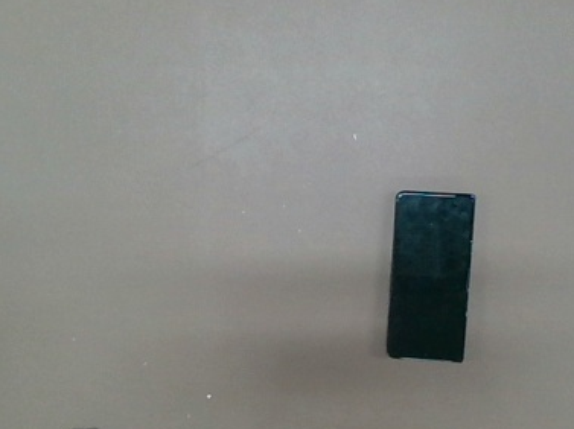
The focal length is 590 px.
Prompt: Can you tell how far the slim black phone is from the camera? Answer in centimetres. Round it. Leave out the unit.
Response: 54

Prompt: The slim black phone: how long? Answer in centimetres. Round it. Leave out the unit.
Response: 15

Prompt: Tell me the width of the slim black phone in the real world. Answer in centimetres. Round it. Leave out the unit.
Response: 7

